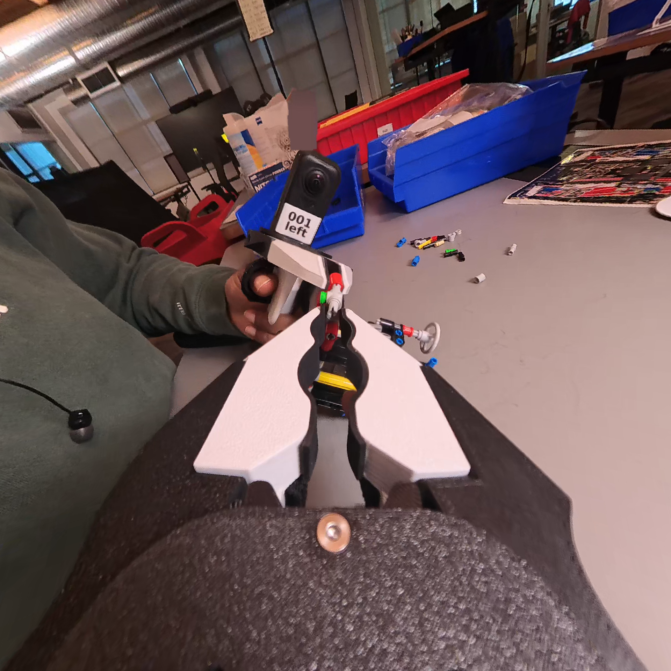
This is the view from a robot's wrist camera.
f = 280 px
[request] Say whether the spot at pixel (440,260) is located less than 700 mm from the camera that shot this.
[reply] yes
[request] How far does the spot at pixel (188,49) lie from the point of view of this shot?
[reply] 4828 mm
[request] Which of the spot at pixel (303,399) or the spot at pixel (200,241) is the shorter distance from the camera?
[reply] the spot at pixel (303,399)
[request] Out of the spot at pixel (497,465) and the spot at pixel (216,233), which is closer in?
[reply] the spot at pixel (497,465)
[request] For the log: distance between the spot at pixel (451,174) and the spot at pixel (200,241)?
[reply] 738 mm
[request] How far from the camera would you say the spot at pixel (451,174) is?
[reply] 460 mm
